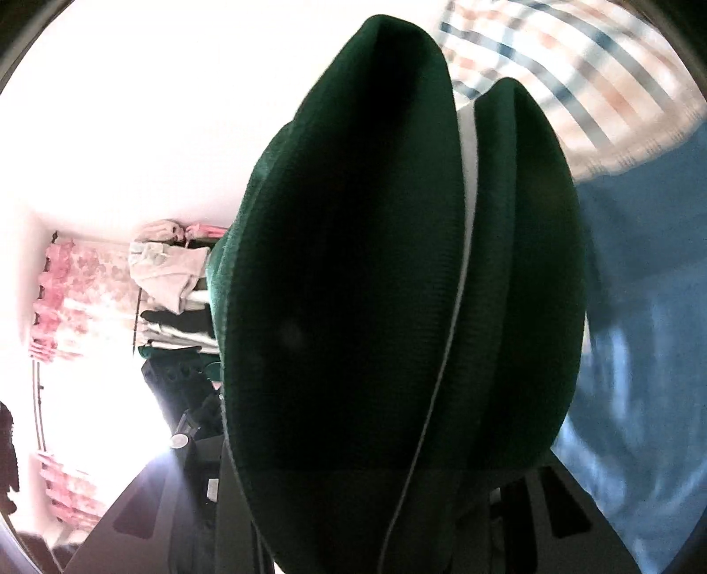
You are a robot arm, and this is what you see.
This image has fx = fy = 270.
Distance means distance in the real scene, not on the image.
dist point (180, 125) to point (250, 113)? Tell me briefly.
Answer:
The distance of point (180, 125) from point (250, 113) is about 11.7 inches.
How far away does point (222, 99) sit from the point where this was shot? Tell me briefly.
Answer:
The camera is separated from point (222, 99) by 26.2 inches.
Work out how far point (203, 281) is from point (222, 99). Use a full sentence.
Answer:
A string stretched from point (203, 281) to point (222, 99) would measure 35.2 inches.
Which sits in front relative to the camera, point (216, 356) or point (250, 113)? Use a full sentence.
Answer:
In this photo, of point (216, 356) and point (250, 113), the one closer to the camera is point (250, 113).
